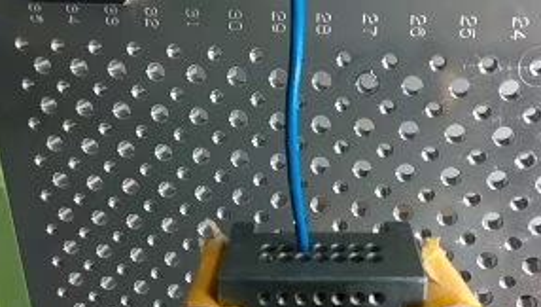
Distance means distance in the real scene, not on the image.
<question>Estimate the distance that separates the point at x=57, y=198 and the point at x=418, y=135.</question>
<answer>0.195 metres</answer>
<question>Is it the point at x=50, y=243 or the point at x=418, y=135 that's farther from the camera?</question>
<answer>The point at x=50, y=243</answer>
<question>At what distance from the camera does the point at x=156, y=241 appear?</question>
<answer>0.311 metres</answer>
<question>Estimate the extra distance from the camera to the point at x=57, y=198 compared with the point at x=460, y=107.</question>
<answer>0.076 metres</answer>
